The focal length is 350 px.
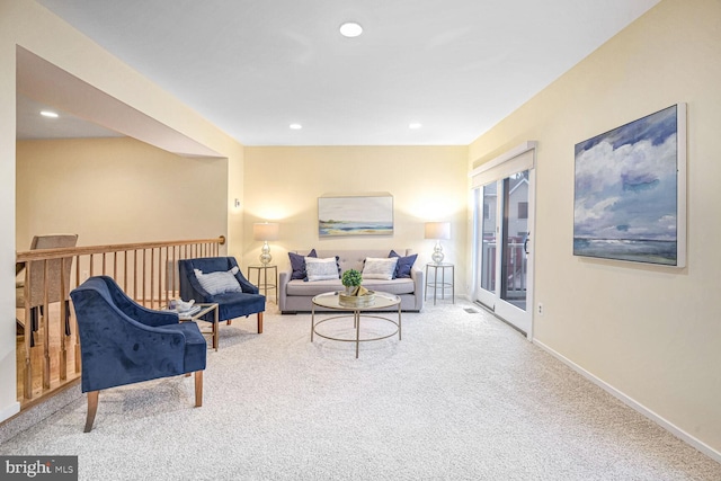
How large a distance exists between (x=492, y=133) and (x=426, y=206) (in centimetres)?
155

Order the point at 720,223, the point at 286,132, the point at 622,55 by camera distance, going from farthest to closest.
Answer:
the point at 286,132 → the point at 622,55 → the point at 720,223

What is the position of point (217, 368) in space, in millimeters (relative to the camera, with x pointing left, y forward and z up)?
(1193, 2945, -1075)

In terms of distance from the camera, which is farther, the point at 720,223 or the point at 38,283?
the point at 38,283

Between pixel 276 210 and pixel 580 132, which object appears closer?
pixel 580 132

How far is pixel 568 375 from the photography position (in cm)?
284

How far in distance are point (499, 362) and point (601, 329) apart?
2.77ft

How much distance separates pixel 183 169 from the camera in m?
5.31

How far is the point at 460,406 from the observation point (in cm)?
233

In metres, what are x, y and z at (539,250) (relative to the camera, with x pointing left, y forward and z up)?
(-1.81, 3.56, -0.10)

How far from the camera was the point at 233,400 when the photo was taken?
2412 millimetres

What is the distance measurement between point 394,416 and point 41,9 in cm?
339

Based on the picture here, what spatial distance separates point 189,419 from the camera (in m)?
2.17

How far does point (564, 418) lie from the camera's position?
218 centimetres

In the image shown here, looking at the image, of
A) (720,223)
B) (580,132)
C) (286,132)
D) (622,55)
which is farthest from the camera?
(286,132)

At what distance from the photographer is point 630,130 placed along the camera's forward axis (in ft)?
7.64

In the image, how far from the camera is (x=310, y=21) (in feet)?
7.81

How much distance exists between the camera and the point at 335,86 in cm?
343

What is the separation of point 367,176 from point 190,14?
12.3ft

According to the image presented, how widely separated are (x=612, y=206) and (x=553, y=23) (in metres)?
1.31

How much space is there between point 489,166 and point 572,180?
5.84ft

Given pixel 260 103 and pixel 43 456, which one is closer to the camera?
pixel 43 456

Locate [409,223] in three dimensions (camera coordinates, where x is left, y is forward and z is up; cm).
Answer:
(-81, 583, 28)
